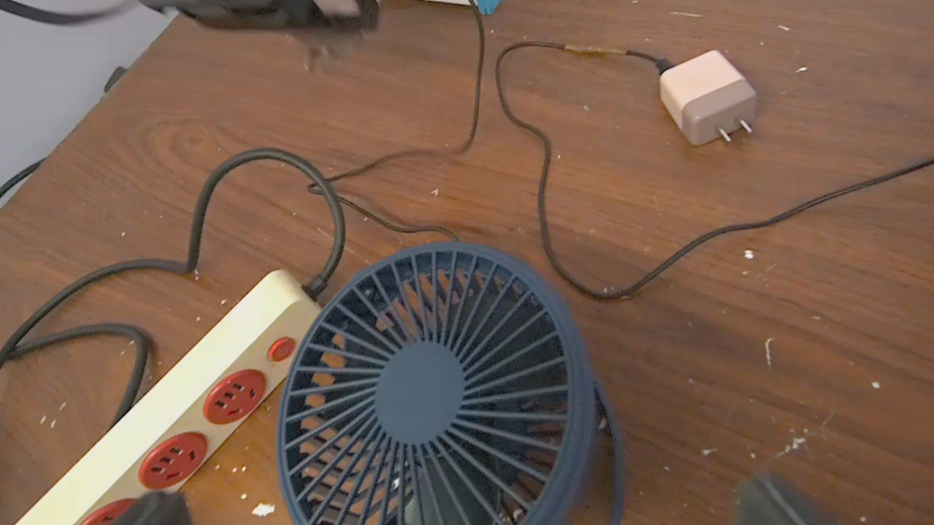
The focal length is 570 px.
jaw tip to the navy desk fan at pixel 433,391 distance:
0.122 m
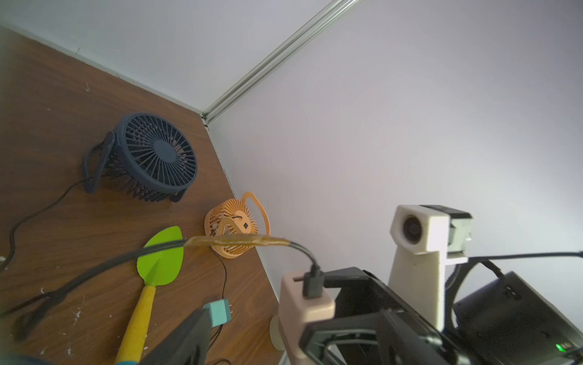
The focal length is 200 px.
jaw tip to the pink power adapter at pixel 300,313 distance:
0.047 m
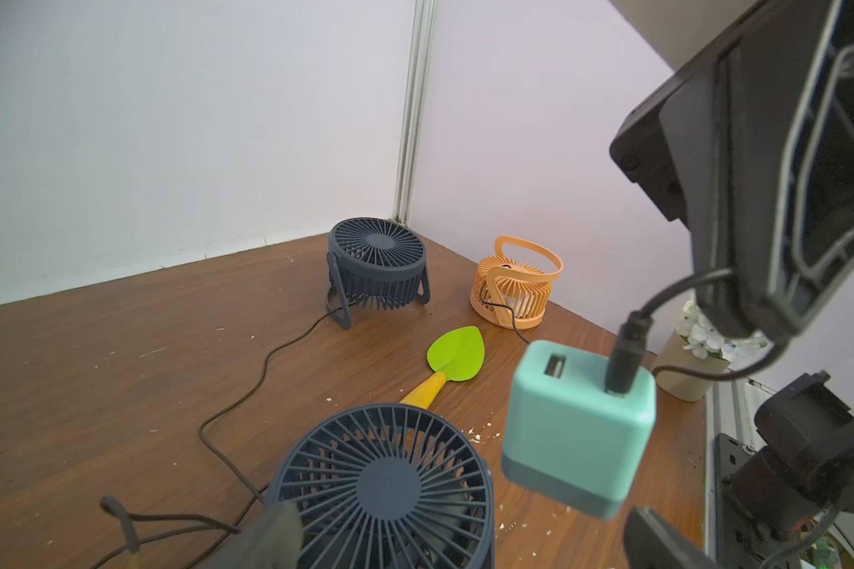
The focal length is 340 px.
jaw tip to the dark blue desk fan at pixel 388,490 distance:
0.116 m
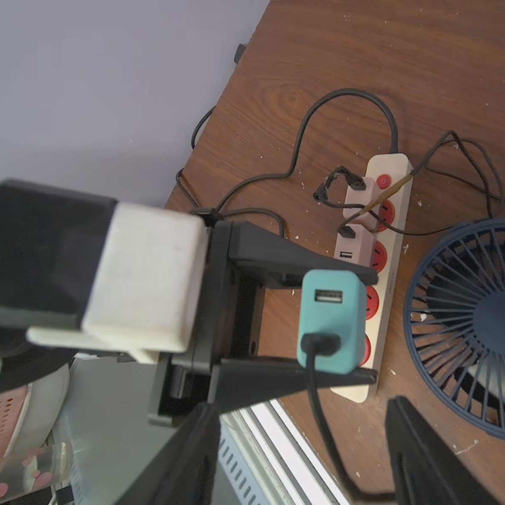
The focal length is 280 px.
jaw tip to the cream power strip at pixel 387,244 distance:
0.224 m
